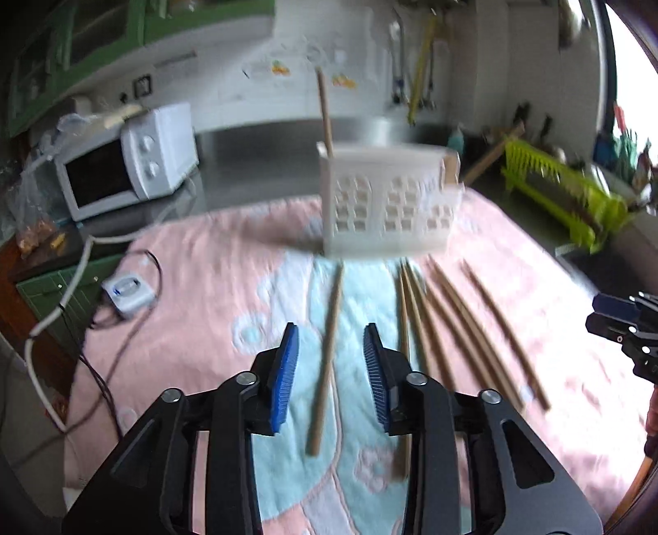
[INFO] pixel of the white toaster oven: (127, 164)
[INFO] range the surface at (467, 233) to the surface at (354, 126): 73 cm.
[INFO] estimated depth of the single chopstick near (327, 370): 22 cm.
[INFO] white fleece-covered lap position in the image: No white fleece-covered lap visible.
